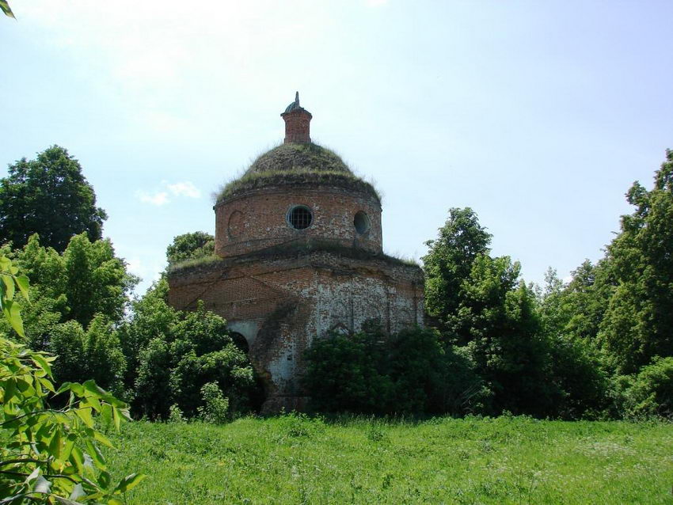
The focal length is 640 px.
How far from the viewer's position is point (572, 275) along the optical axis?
41.1 metres

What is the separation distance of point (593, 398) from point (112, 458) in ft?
55.8

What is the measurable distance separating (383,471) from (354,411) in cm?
492

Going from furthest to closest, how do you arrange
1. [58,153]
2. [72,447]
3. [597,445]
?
[58,153]
[597,445]
[72,447]

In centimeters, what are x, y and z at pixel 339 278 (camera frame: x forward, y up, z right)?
(1794, -72, 8)

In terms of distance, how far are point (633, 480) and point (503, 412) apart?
22.6ft

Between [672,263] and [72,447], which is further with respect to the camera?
[672,263]

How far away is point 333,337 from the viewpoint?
1631 cm

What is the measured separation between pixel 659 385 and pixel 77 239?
1902 cm

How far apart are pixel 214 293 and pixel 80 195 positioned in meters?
10.8

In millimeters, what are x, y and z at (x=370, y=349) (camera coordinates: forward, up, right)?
(17000, -2562, 889)

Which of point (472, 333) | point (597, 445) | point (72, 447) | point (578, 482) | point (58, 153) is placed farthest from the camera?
point (58, 153)

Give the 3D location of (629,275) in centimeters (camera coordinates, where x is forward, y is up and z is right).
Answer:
(2472, -90, 1127)

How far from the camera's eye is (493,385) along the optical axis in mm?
19391

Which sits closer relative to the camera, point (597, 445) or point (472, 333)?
point (597, 445)

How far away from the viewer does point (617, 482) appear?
10.3m

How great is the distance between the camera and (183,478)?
30.6 feet

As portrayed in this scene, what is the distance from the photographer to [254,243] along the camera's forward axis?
19.5 metres

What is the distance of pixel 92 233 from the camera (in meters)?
26.7

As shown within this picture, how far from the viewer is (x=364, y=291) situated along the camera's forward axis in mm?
18531

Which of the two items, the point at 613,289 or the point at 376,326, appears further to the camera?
the point at 613,289

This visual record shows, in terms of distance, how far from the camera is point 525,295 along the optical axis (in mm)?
20938

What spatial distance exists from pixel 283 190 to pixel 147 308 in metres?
5.32
